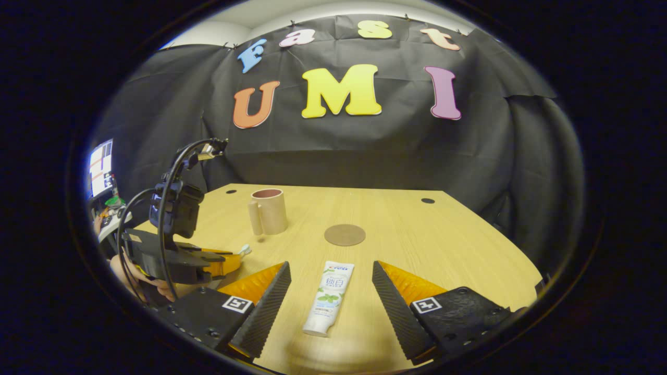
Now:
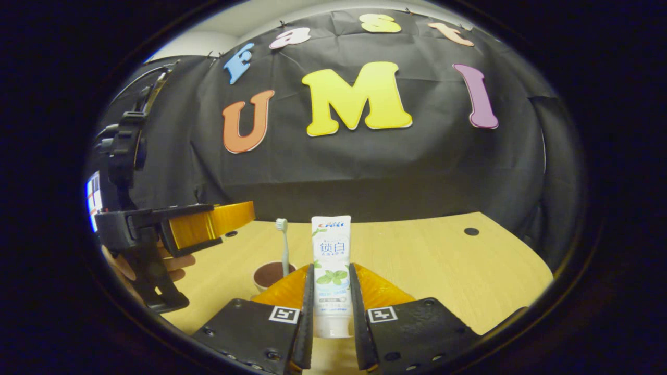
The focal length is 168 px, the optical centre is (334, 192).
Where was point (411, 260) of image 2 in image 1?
[368, 207]
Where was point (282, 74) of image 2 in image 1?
[287, 68]
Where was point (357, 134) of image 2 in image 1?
[339, 117]
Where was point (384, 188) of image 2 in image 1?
[355, 159]
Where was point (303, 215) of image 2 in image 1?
[291, 178]
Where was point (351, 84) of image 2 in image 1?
[339, 81]
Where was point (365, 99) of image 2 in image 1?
[347, 93]
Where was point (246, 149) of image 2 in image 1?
[252, 125]
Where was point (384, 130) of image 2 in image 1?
[359, 116]
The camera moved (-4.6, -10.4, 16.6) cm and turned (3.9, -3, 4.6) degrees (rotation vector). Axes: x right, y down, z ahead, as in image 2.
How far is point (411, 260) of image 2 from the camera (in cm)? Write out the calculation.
In image 1: (368, 207)
Lens distortion: too large to triangulate
Depth: about 33.2 cm
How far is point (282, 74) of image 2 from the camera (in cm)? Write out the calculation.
In image 1: (287, 68)
Lens distortion: too large to triangulate
Depth: about 51.4 cm
